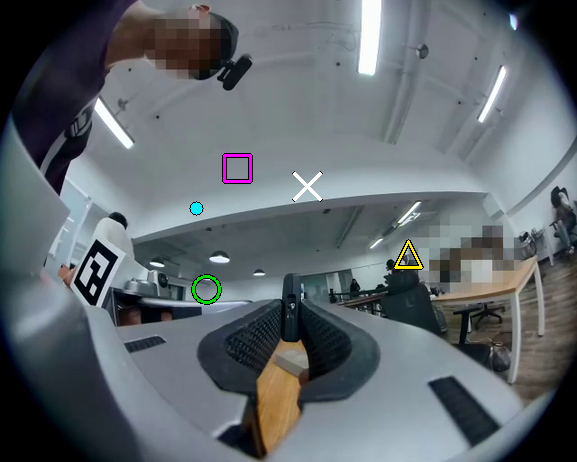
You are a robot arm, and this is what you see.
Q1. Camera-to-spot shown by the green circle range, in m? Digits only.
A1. 5.91

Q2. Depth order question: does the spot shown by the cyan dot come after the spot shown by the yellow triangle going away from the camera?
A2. yes

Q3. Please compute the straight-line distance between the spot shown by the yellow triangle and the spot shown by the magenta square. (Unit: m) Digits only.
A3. 2.87

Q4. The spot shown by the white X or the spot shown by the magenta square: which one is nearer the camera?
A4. spot shown by the white X

